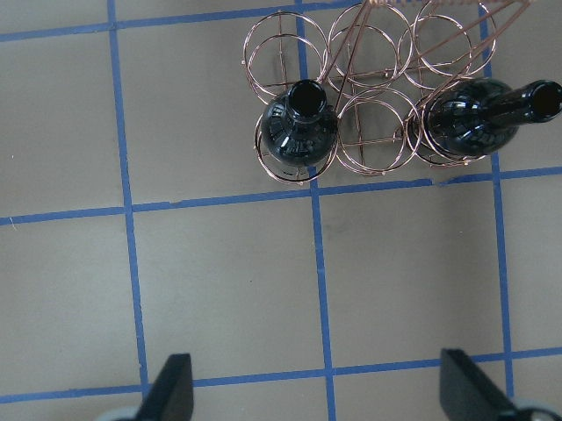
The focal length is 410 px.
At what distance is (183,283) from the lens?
0.529 m

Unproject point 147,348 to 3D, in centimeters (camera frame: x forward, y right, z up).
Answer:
(53.3, -18.2, -18.5)

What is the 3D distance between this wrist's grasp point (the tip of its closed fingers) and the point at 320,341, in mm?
390

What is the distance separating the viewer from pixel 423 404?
0.533 metres

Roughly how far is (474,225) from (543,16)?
0.930 ft

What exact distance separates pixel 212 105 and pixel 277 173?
120 millimetres

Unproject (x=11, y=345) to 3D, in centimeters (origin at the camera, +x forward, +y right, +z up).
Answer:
(53.3, -36.3, -18.2)

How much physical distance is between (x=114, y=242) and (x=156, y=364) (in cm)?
17.0

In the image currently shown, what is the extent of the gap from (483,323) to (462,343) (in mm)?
38

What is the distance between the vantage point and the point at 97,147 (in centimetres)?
52.4

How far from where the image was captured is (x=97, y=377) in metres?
0.534

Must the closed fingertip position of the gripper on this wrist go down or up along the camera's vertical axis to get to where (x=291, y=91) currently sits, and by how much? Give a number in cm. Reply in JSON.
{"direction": "up", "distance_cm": 13.8}

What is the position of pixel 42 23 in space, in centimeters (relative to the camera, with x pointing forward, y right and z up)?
(51.8, -31.3, 23.8)

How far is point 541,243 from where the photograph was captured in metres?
0.526

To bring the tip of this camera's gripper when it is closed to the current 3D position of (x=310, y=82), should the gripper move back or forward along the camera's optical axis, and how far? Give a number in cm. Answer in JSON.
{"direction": "forward", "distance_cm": 11.1}

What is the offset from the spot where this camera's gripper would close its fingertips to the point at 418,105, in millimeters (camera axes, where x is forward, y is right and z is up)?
(270, 129, 168)

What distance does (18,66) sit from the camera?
52.0cm

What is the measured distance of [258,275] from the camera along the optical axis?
528 millimetres

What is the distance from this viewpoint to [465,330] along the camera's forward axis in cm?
53.0

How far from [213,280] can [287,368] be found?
152 mm

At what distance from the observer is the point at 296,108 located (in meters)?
0.272

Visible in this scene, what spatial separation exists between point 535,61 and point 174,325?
1.900 feet
